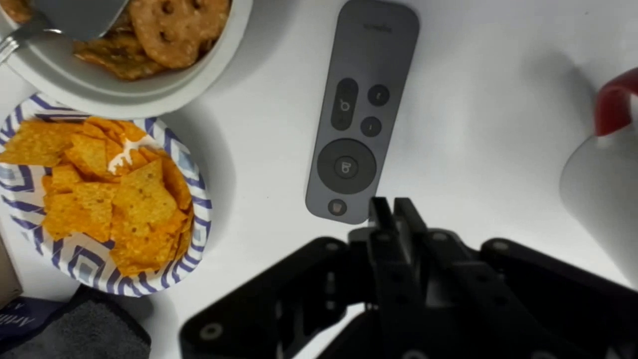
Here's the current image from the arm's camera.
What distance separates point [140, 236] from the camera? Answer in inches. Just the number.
10.4
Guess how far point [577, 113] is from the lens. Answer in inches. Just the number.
8.5
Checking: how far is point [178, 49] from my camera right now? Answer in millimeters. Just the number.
200
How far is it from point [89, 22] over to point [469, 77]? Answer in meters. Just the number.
0.208
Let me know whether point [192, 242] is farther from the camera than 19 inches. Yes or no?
no
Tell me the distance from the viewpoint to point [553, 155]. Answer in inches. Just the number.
8.9
